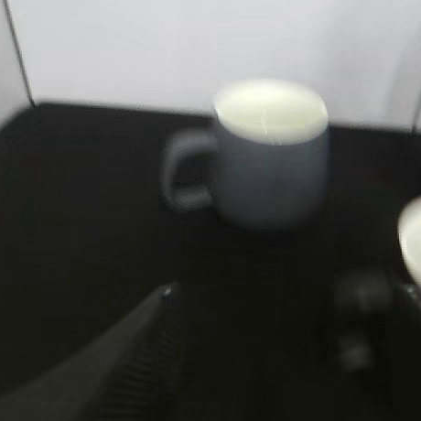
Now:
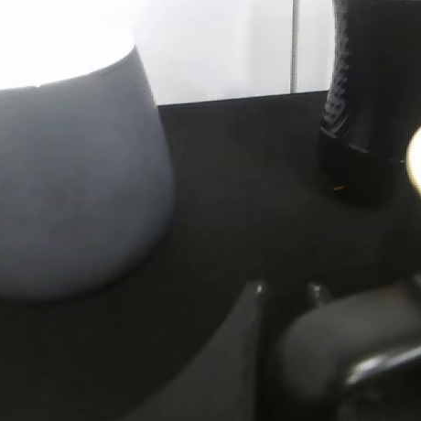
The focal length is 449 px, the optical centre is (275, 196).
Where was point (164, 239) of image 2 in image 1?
[314, 207]
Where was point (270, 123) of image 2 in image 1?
[392, 145]
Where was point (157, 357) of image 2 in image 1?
[307, 264]
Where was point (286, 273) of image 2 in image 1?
[380, 243]
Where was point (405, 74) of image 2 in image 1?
out of view
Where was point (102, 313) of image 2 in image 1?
[281, 237]
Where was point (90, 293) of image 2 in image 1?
[275, 225]
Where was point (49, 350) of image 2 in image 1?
[257, 247]
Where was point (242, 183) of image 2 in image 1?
[364, 184]
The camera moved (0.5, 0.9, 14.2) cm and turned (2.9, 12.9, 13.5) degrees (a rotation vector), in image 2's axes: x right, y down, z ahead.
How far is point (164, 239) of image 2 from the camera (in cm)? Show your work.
Same point in image 1: (314, 207)
Lens distortion: small
Corrected for the turn = (314, 207) rotated by (-2.9, -12.9, -13.5) degrees = (218, 232)
Disparity in x = 218 - 164 = 54 px
Pixels from centre = 218 - 275 = -57 px
Depth = (focal length * move right - pixels from centre * move ahead) / disparity = (449 * 0.5 - (-57) * 14.2) / 54 = (224.5 - (-809.4)) / 54 = 1033.9 / 54 = 19.1 cm
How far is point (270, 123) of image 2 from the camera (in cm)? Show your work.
Same point in image 1: (392, 145)
Lens distortion: small
Corrected for the turn = (392, 145) rotated by (-2.9, -12.9, -13.5) degrees = (277, 156)
Disparity in y = 156 - 123 = 33 px
Pixels from centre = 156 - 196 = -40 px
Depth = (focal length * move down - pixels from centre * move ahead) / disparity = (449 * 0.9 - (-40) * 14.2) / 33 = (404.1 - (-568)) / 33 = 972.1 / 33 = 29.5 cm
